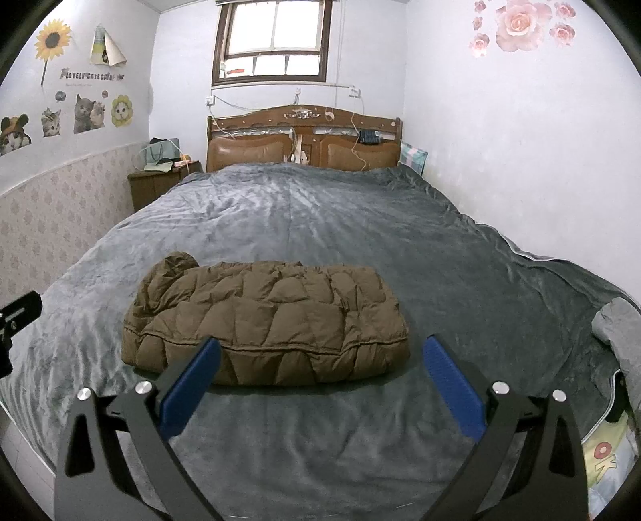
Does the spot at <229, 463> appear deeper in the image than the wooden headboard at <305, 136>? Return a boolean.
false
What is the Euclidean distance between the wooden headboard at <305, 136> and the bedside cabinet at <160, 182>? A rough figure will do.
53 inches
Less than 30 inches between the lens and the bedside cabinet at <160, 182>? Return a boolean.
false
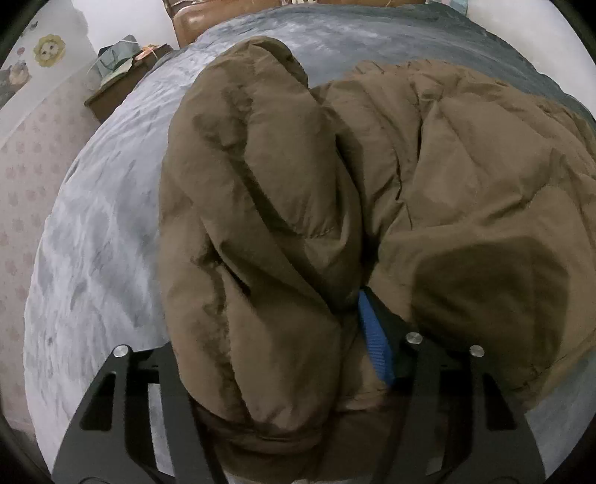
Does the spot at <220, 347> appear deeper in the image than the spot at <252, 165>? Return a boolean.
false
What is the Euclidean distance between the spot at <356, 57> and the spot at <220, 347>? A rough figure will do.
25 inches
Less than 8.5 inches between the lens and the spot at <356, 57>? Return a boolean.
false
